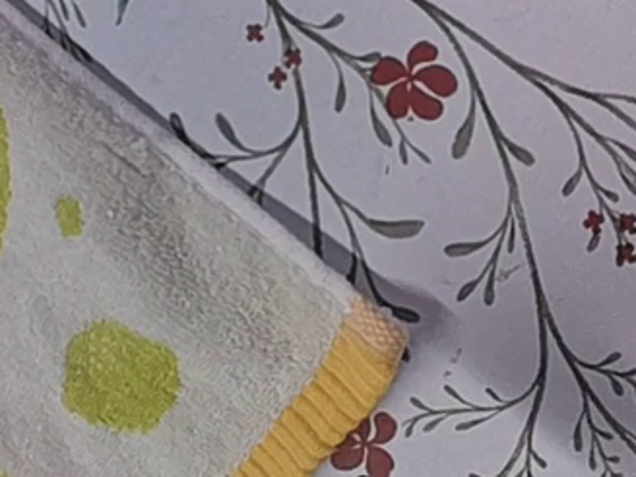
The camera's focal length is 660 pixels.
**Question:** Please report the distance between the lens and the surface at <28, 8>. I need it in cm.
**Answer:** 14.9 cm

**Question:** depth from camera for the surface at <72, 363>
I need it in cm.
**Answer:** 16.1 cm

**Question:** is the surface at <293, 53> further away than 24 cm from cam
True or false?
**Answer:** false

